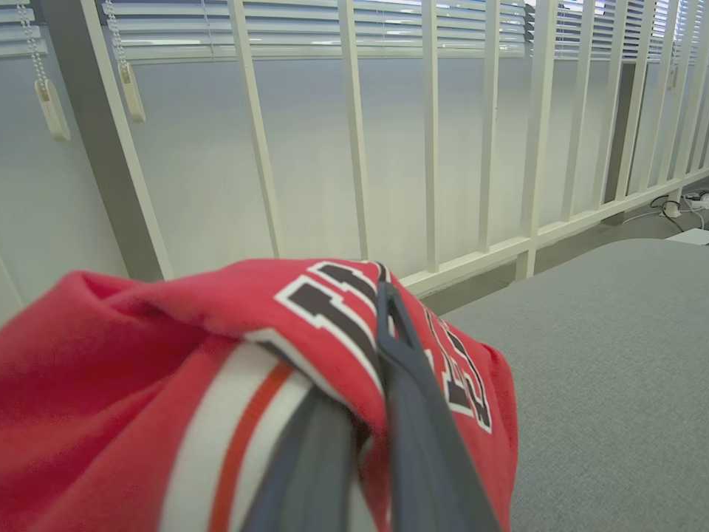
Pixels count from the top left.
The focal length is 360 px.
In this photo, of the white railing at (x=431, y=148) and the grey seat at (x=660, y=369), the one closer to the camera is the grey seat.
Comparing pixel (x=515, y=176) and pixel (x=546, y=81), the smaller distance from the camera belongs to pixel (x=546, y=81).
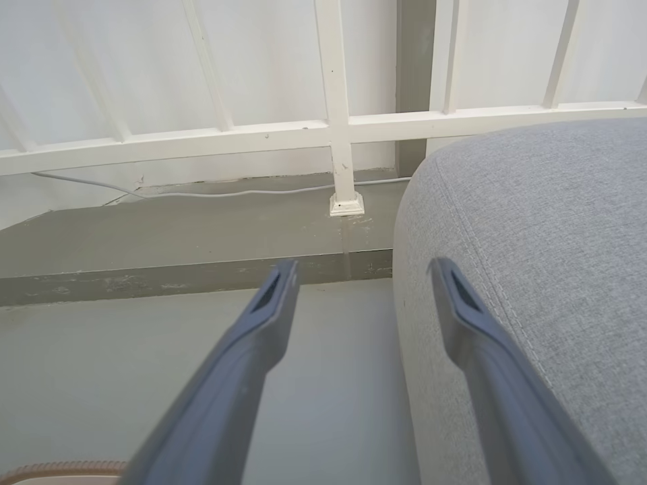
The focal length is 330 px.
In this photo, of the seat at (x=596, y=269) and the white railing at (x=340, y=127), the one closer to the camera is the seat.
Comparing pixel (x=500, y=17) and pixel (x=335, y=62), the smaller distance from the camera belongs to pixel (x=335, y=62).
